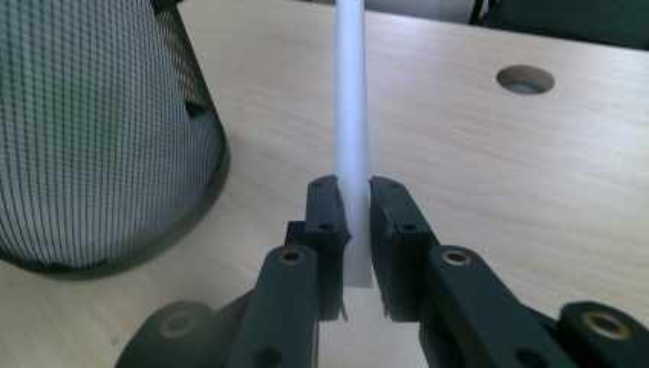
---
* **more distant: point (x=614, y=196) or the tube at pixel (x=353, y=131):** point (x=614, y=196)
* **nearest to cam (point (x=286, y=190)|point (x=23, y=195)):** point (x=23, y=195)
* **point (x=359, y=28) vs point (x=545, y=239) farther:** point (x=545, y=239)
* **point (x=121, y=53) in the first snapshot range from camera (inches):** 7.3
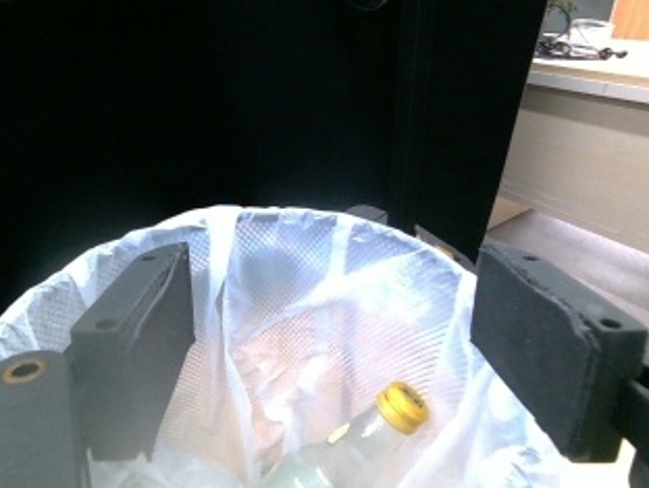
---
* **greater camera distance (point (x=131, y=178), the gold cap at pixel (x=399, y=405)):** point (x=131, y=178)
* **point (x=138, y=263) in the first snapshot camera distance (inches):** 9.6
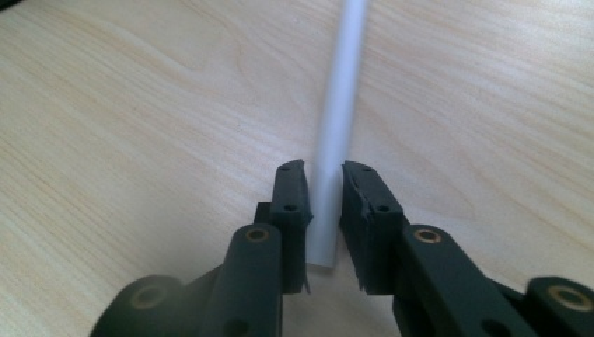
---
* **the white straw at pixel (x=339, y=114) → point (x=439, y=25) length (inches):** 3.1
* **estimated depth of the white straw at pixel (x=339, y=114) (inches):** 4.5
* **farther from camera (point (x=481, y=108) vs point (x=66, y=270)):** point (x=481, y=108)
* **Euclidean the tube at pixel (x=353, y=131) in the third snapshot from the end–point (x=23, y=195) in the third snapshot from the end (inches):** 7.5
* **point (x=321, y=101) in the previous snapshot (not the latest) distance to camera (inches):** 45.3
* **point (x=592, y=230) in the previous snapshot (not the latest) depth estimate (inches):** 64.1
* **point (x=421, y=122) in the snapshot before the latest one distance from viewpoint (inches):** 50.6
